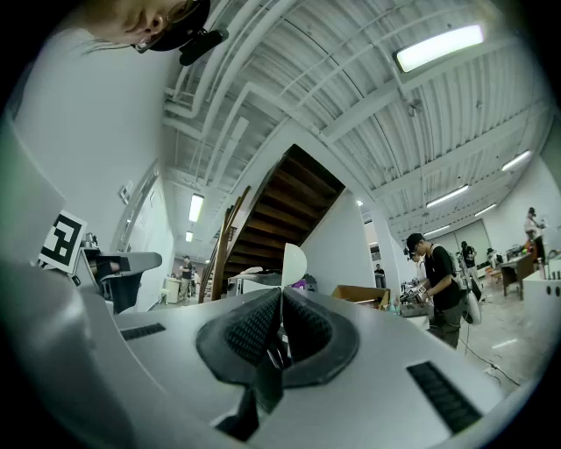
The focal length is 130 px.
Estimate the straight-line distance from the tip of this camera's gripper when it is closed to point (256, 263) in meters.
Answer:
2.598

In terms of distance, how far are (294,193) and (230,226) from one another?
1320mm

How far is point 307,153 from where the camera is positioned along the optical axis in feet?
5.424

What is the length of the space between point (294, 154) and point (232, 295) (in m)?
1.917

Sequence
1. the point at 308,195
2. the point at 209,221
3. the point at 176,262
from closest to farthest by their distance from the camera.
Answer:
the point at 308,195, the point at 209,221, the point at 176,262

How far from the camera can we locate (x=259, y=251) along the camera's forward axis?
2.414 m

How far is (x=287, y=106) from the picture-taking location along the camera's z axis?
0.936 meters

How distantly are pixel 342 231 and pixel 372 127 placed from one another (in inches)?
61.89

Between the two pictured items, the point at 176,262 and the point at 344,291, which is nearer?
the point at 344,291

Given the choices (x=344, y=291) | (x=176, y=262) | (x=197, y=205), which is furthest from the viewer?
(x=176, y=262)

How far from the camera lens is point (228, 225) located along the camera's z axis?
7.629 feet

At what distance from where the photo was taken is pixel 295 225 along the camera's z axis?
2.277m

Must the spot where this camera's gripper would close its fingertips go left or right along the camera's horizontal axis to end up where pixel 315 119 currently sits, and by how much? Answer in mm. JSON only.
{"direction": "right", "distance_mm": 385}

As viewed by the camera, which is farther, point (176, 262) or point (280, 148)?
point (176, 262)

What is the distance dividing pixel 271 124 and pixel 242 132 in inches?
16.34

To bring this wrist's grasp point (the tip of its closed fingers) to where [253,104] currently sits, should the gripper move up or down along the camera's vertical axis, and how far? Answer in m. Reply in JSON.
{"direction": "up", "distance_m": 1.187}

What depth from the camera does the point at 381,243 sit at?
224.4 cm

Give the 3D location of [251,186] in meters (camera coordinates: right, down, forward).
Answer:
(-0.496, -0.582, 2.005)

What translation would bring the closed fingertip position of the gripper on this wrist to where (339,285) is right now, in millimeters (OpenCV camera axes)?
(671, 672, 1284)

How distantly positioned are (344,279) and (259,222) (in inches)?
62.34

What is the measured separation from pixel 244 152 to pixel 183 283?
484.3 centimetres

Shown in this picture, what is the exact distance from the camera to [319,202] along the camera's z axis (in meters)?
2.180

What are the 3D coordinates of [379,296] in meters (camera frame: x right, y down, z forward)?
(1.008, 0.770, 1.097)

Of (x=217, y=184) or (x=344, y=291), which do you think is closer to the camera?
(x=344, y=291)

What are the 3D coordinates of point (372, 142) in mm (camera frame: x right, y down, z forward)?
(1249, -1120, 1452)

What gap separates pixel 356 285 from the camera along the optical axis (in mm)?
1647

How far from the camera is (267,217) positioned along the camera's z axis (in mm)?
2030
